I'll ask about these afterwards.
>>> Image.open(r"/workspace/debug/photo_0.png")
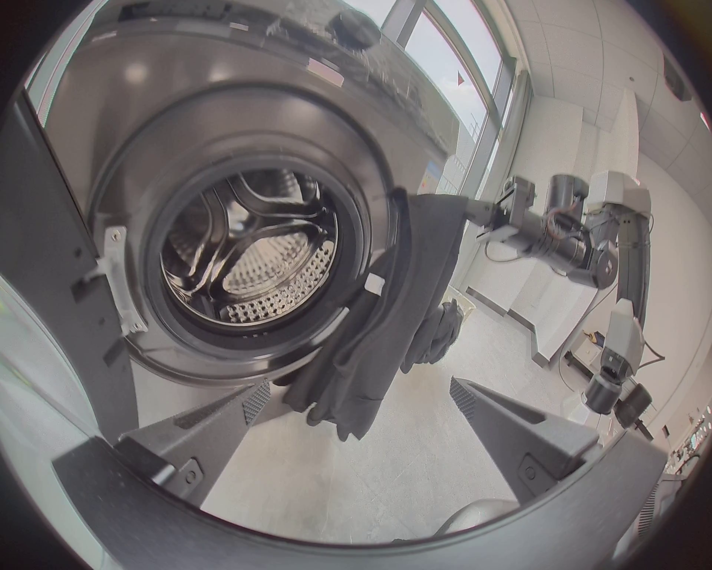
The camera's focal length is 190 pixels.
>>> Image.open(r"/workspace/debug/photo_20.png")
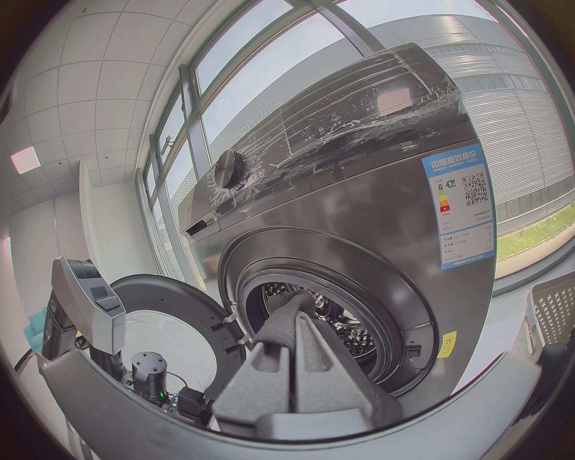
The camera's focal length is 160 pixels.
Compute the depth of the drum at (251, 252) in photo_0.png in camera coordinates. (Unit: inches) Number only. 19.5
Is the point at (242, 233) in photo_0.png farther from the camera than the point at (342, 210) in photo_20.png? yep
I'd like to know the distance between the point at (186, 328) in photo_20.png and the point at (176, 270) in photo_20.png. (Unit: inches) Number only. 121.2
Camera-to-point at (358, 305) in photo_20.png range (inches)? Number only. 7.1
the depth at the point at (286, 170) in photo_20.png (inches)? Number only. 6.7
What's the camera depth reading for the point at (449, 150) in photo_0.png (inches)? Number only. 12.2
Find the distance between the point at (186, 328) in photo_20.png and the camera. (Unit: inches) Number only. 11.7
